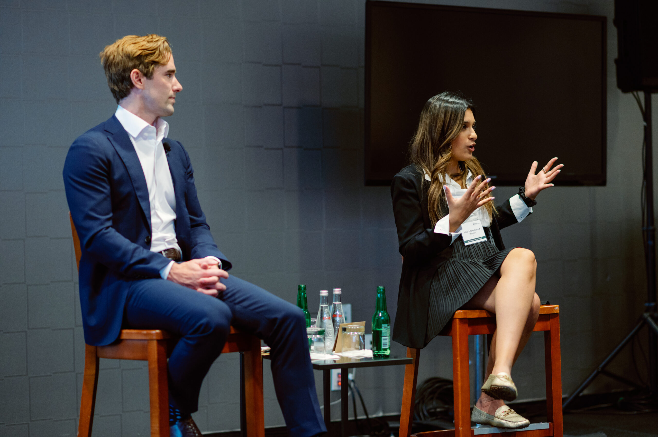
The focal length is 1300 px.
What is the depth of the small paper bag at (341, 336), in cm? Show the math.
Opposite edges: (332, 351), (365, 321)
True size ≈ 16.3 cm
Apparent size = √((365 − 332)² + (351 − 321)²) = 45 px
Distance = focal length × true size ÷ apparent size = 1300 × 16.3 ÷ 45 = 470.9 cm
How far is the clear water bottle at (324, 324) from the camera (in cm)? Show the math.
Opposite edges: (320, 290), (329, 353)
True size ≈ 24.9 cm
Apparent size = √((329 − 320)² + (353 − 290)²) = 64 px
Distance = focal length × true size ÷ apparent size = 1300 × 24.9 ÷ 64 = 505.8 cm
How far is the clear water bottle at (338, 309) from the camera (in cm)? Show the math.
Opposite edges: (333, 289), (338, 329)
True size ≈ 16.3 cm
Apparent size = √((338 − 333)² + (329 − 289)²) = 40 px
Distance = focal length × true size ÷ apparent size = 1300 × 16.3 ÷ 40 = 529.8 cm
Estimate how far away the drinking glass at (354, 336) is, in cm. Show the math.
Opposite edges: (352, 324), (352, 350)
True size ≈ 9.8 cm
Apparent size = 350 − 324 = 26 px
Distance = focal length × true size ÷ apparent size = 1300 × 9.8 ÷ 26 = 490.0 cm
